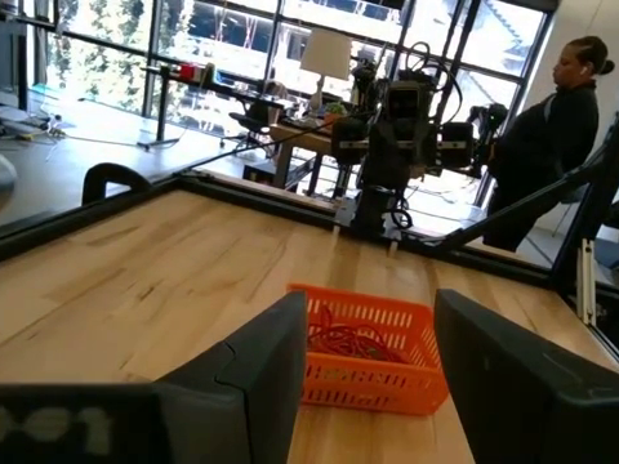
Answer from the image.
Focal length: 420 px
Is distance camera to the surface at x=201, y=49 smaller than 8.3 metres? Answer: yes
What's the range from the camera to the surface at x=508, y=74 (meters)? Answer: 4.03 metres
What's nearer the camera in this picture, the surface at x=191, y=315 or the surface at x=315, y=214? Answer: the surface at x=191, y=315
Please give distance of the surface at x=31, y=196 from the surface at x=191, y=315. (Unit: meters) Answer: 2.94 metres
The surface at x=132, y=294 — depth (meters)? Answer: 0.44 metres
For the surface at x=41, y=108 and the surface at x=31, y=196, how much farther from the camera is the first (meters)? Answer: 1.45 metres
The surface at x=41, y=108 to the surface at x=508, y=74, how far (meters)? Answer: 4.63 metres
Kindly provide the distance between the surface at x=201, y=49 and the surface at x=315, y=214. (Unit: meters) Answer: 3.69 metres
